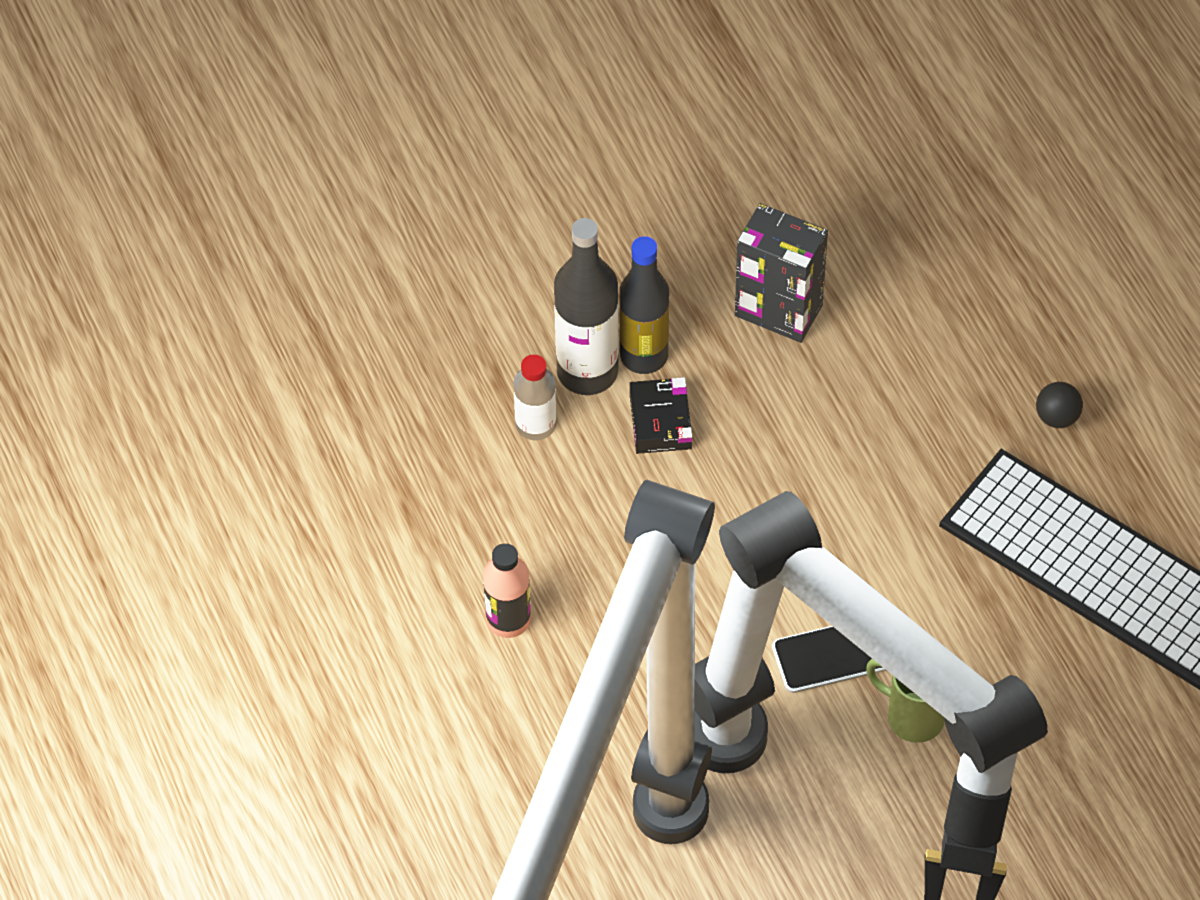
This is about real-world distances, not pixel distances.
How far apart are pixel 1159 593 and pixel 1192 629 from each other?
60mm

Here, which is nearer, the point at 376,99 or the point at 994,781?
the point at 994,781

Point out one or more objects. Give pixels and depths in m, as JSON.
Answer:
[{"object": "bottle", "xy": [586, 316], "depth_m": 4.745}]

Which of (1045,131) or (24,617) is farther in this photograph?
(1045,131)

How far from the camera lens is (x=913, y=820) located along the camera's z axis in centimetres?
458.6

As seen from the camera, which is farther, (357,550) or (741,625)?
(357,550)

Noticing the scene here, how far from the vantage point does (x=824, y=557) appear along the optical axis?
4.134 m

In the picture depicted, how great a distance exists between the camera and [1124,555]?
15.578ft

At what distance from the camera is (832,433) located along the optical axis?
486.1 centimetres

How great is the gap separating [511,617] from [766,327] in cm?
53.3

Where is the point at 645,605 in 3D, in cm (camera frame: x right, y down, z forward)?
(4.5, 15.4, 396.0)

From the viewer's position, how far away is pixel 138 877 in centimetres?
455.6

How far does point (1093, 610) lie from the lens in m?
4.713

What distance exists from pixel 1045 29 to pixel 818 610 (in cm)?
130.7

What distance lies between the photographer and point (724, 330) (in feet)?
16.210

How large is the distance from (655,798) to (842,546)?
1.437ft

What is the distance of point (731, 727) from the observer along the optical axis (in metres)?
4.562

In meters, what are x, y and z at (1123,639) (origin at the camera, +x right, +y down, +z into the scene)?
(0.614, 0.222, 4.699)
